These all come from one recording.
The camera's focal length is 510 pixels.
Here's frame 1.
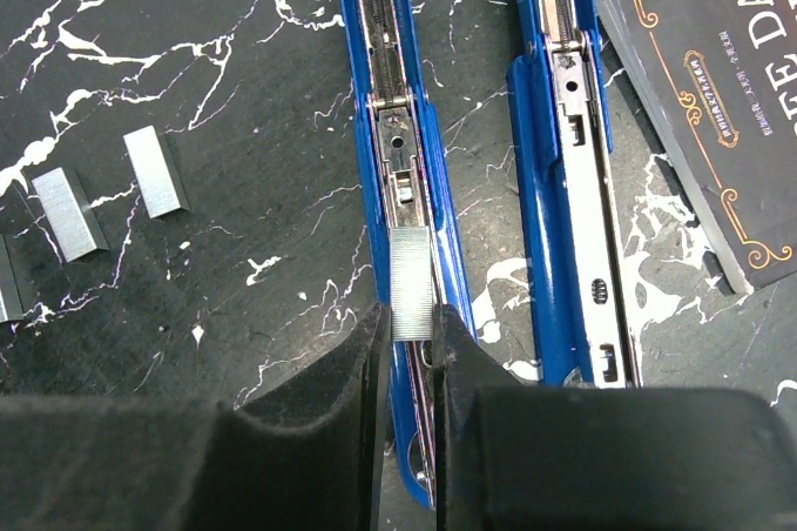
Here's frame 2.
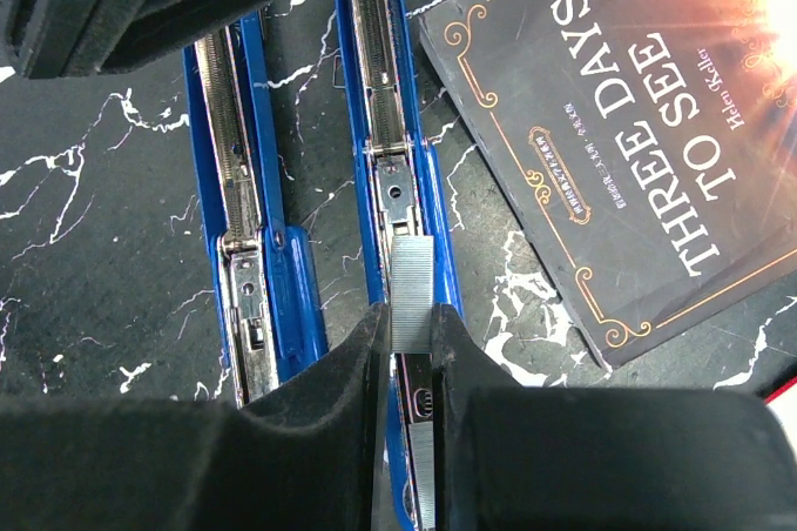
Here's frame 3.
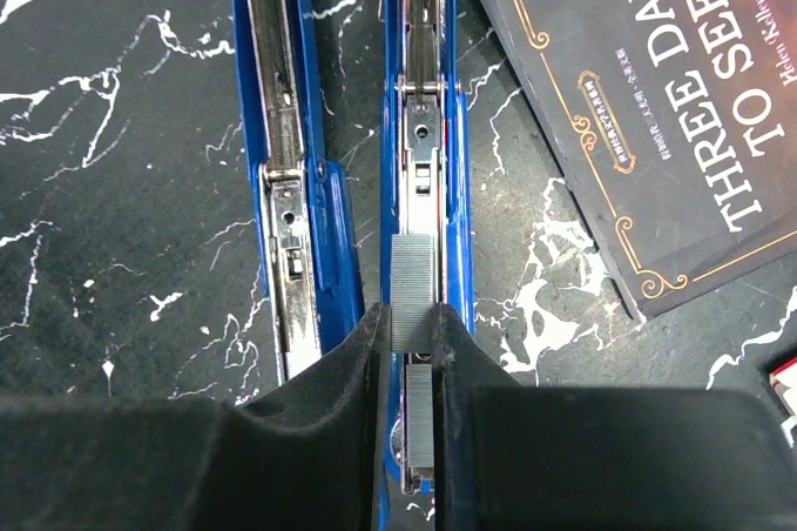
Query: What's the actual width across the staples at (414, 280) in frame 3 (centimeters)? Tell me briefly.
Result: I'd put it at 1.4 centimetres.
